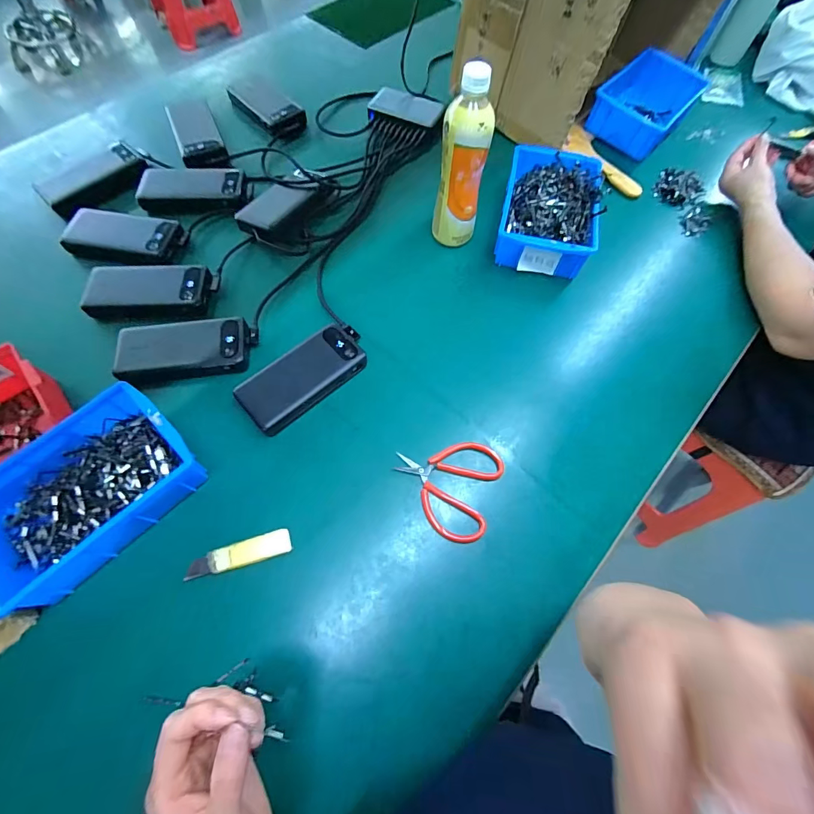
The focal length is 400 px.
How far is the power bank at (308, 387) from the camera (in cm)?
49.6
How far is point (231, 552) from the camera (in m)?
0.41
